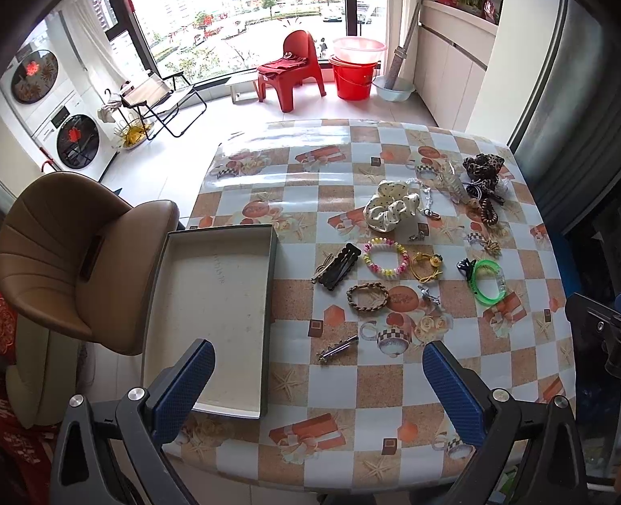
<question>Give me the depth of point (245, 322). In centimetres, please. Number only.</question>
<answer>35.3</answer>
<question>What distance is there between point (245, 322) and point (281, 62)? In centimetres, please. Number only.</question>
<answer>181.2</answer>
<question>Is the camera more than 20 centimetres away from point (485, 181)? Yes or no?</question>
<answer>Yes.</answer>
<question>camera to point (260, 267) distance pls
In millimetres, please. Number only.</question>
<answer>393</answer>
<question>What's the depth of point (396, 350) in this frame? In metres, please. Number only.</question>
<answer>0.314</answer>
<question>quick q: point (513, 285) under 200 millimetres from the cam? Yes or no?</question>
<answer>No.</answer>
